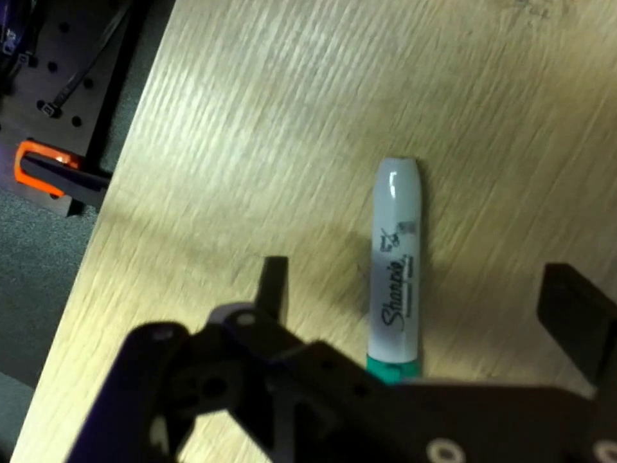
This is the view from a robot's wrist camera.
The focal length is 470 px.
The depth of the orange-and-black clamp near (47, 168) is 27.8 cm.
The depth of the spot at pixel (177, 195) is 21.8 cm.
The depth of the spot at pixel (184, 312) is 22.9 cm.
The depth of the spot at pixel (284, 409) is 9.6 cm.
